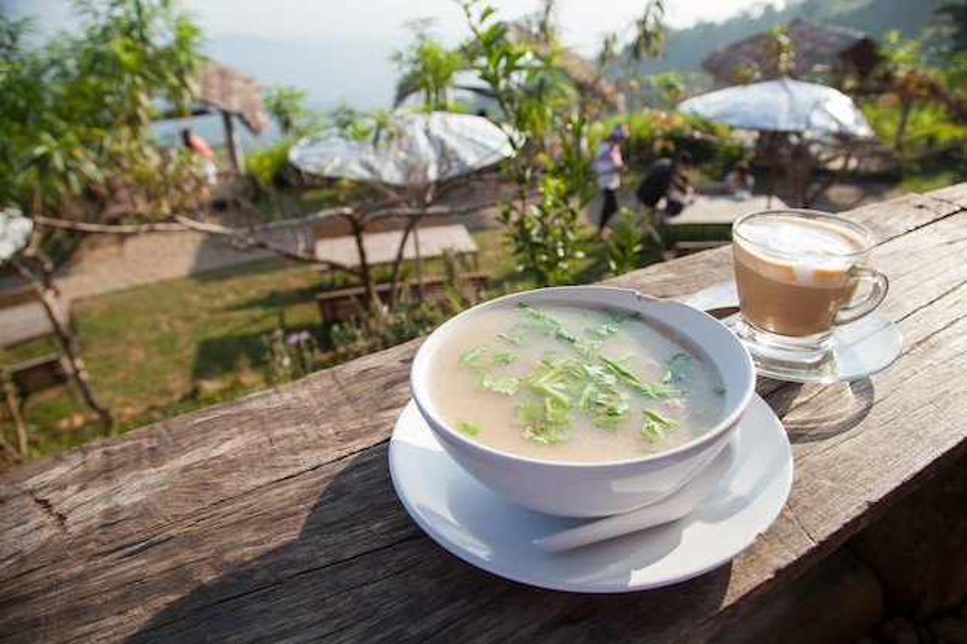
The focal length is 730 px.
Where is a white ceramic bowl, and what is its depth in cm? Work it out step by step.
Pixel: (606, 474)
Opposite edges: (439, 440), (754, 388)
Apparent size = sqrt((754 - 439)^2 + (440 - 388)^2) = 319 px
True size: about 13.2 cm
Depth = focal length * true size / apparent size = 730 * 13.2 / 319 = 30.2 cm
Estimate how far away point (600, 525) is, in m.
0.31
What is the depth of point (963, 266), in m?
0.59
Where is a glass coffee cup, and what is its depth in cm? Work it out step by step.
Pixel: (800, 283)
Opposite edges: (768, 369), (828, 213)
Apparent size = sqrt((828 - 768)^2 + (369 - 213)^2) = 167 px
True size: about 10.7 cm
Depth = focal length * true size / apparent size = 730 * 10.7 / 167 = 46.8 cm
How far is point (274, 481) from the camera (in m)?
0.40
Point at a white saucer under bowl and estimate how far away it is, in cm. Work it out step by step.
Pixel: (606, 559)
Opposite edges: (405, 507), (776, 516)
Apparent size = sqrt((776 - 405)^2 + (516 - 507)^2) = 371 px
True size: about 16.7 cm
Depth = focal length * true size / apparent size = 730 * 16.7 / 371 = 32.9 cm
